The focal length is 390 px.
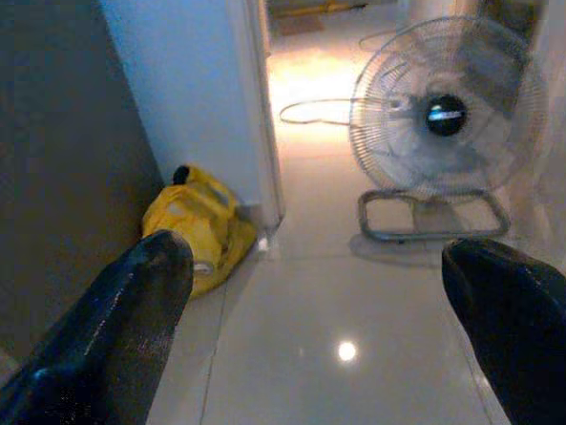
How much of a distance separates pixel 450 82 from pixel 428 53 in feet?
0.317

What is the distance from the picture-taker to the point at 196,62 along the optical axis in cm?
92.7

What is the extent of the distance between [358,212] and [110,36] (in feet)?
2.659

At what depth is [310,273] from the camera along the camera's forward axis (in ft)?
3.406

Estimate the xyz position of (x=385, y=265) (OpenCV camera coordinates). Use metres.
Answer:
(0.273, 0.140, 1.029)

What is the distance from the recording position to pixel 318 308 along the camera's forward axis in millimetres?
952

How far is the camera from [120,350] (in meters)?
0.066

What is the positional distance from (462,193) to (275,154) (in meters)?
0.515

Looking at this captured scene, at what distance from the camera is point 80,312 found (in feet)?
0.221

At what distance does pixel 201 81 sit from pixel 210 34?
0.364 feet

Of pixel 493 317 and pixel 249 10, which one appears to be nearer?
pixel 493 317

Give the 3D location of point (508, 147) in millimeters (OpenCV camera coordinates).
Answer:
(566, -163, 960)

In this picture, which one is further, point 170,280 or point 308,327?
point 308,327

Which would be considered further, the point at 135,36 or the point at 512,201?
the point at 512,201

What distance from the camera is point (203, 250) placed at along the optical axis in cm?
92.8

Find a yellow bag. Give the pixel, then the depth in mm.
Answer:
(199, 223), 929 mm

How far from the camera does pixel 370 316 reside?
3.007 ft

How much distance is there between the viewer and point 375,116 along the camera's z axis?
3.324ft
